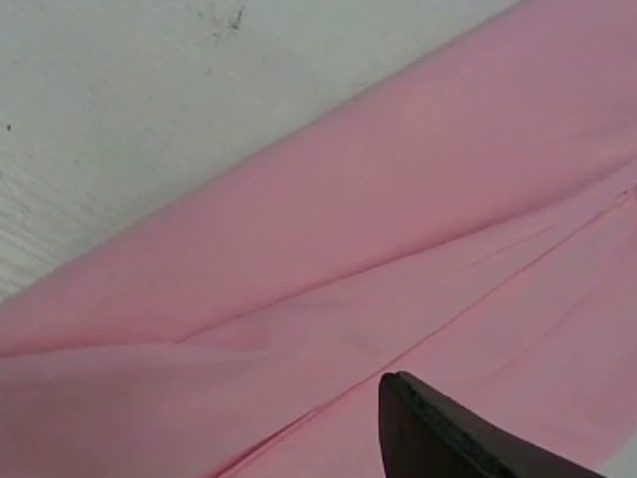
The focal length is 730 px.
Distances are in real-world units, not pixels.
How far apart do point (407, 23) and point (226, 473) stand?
0.20m

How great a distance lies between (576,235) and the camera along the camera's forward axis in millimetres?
380

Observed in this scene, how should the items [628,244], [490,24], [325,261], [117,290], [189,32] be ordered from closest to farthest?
[117,290] → [189,32] → [325,261] → [490,24] → [628,244]

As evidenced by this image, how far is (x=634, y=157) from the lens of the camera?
1.336ft

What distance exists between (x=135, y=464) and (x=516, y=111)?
238 mm

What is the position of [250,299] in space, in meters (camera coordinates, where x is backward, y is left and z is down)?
(-0.274, 0.026, 0.023)

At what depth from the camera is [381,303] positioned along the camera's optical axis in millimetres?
310

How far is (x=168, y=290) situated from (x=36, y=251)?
1.93 inches

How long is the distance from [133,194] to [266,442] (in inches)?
4.20

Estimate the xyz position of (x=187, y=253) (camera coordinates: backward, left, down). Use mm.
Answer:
(-260, 48, 5)

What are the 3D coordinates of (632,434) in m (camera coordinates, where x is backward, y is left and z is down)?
(-0.400, -0.164, 0.104)

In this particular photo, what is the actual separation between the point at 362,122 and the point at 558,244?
0.419ft

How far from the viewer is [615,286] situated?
1.296ft

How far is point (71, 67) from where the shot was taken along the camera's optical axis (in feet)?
0.79

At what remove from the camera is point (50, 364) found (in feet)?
0.75

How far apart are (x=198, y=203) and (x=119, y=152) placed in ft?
0.11

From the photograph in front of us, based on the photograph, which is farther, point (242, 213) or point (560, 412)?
point (560, 412)

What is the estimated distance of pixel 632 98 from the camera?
0.41 meters

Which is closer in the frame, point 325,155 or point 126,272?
point 126,272

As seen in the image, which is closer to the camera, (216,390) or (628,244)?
(216,390)

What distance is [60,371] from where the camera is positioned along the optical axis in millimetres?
231

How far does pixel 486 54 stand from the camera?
35.1 centimetres

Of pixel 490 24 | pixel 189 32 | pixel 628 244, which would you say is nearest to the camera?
pixel 189 32
